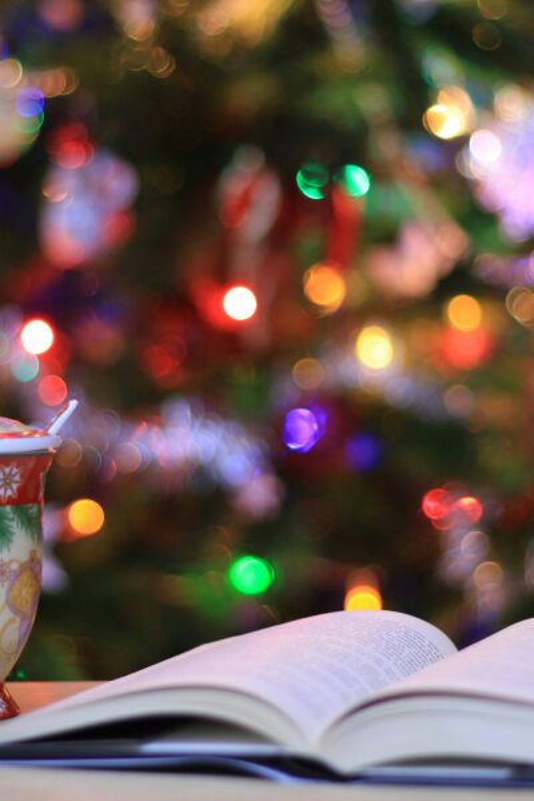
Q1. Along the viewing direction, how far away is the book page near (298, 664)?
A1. 92.3 centimetres

